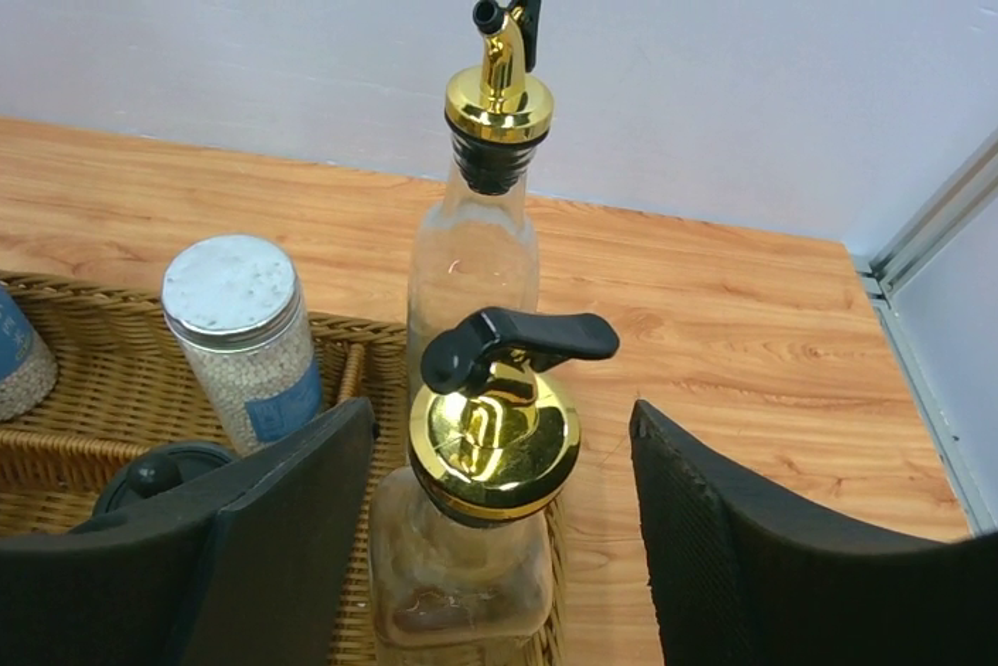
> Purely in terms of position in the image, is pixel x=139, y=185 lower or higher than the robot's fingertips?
higher
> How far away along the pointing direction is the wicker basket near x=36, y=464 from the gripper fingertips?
about 74 mm
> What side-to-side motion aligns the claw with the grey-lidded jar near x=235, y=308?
117 mm to the left
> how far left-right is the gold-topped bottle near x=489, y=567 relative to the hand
2 mm to the left
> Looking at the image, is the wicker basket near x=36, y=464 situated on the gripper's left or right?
left
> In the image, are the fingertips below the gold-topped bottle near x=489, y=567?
no
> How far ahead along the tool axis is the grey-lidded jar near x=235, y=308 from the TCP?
about 97 mm
